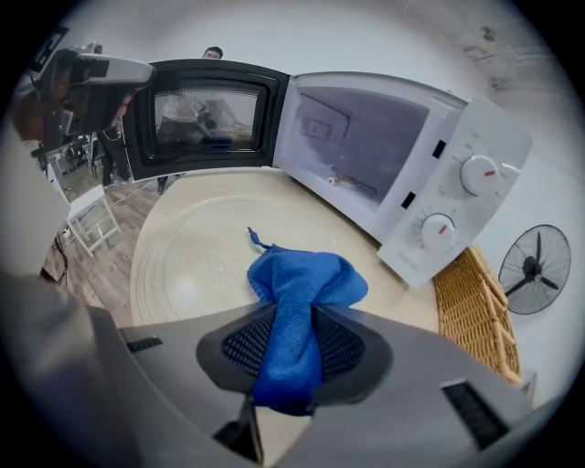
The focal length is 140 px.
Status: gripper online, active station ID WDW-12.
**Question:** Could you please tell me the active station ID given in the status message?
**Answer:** It is WDW-12.

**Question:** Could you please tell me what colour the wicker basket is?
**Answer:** The wicker basket is tan.

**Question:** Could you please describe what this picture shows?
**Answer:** A gripper is holding a bunched cloth above a round table, where a microwave stands with its door open, with a wicker basket and a fan off to the right.

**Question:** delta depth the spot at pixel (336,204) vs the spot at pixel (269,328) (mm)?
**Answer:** 166mm.

